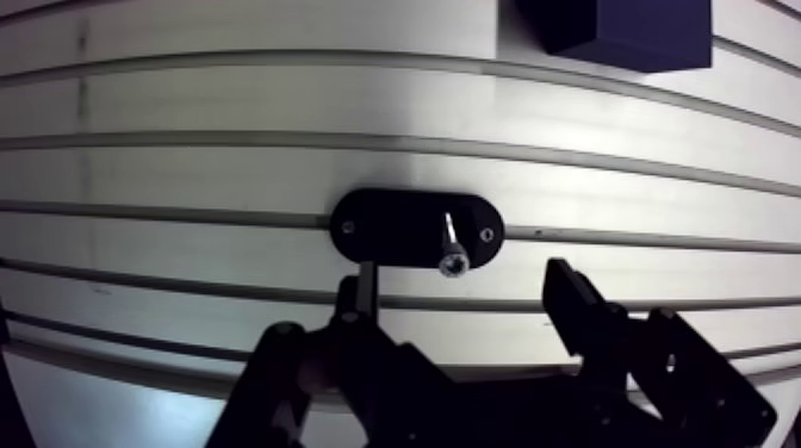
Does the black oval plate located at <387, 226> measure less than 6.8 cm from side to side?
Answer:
yes
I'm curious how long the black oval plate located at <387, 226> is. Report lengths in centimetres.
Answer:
10.5 cm
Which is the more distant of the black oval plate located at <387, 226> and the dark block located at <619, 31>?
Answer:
the black oval plate
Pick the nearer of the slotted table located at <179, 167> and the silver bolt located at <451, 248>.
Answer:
the silver bolt
